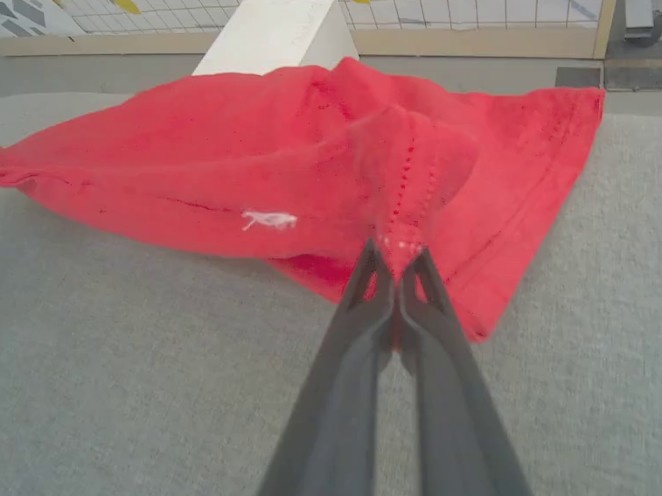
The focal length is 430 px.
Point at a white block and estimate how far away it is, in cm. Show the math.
Pixel: (284, 32)
Opposite edges: (217, 38), (349, 33)
Size in the image = sqrt((349 - 217)^2 + (38 - 33)^2) = 132 px
Real size: about 26.5 cm
Depth = focal length * real size / size in the image = 430 * 26.5 / 132 = 86.3 cm
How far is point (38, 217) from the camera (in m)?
0.346
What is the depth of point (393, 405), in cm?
19.2
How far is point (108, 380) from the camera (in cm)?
24.7
